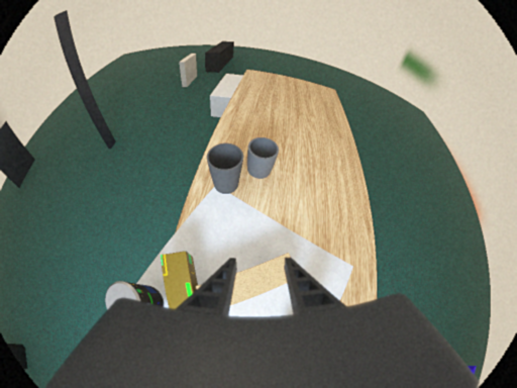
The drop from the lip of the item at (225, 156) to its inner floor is 0.100 m.
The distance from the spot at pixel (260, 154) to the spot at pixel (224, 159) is 0.105 m.
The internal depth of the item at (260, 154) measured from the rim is 0.075 m.
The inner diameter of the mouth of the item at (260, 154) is 0.064 m.
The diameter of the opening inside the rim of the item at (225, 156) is 0.069 m.
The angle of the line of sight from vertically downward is 31°.
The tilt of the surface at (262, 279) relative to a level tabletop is 0°.
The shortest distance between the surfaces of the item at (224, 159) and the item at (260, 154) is 0.025 m.
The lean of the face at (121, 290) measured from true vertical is 89°.
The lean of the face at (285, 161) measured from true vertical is 90°.
